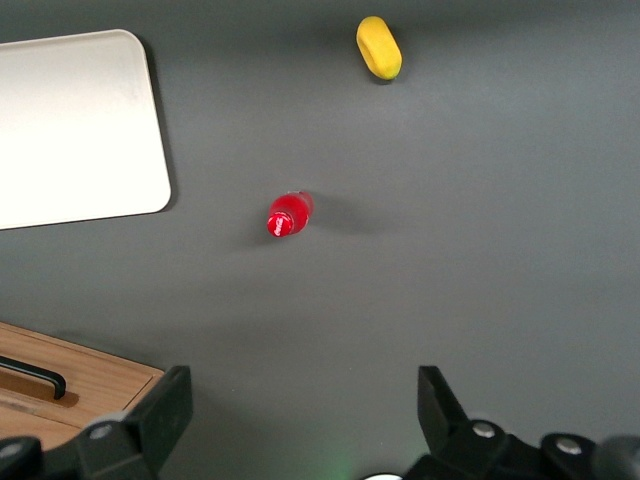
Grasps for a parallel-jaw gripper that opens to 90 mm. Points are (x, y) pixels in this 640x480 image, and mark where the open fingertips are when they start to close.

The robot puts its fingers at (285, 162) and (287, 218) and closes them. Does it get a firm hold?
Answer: No

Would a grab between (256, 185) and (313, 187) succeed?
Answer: No

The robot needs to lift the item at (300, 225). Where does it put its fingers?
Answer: [[269, 203], [306, 228]]

